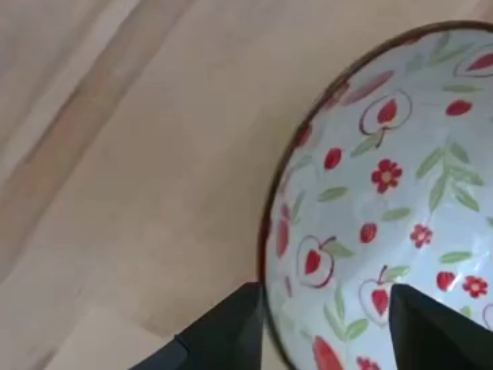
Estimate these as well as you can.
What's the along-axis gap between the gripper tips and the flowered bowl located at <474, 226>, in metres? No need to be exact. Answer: 0.05
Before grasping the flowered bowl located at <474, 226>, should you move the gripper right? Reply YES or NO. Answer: YES
